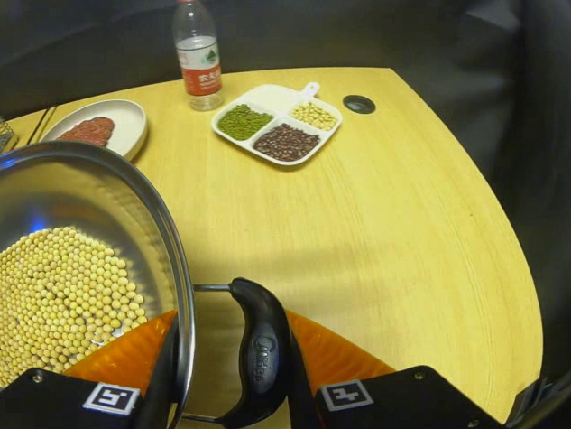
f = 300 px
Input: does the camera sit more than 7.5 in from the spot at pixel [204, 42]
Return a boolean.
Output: true
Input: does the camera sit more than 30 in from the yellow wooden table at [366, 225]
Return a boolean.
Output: false
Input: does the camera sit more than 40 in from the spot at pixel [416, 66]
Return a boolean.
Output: false
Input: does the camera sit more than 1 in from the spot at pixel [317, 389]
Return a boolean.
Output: true
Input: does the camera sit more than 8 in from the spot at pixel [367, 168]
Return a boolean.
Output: true
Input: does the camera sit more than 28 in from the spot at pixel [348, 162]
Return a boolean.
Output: false
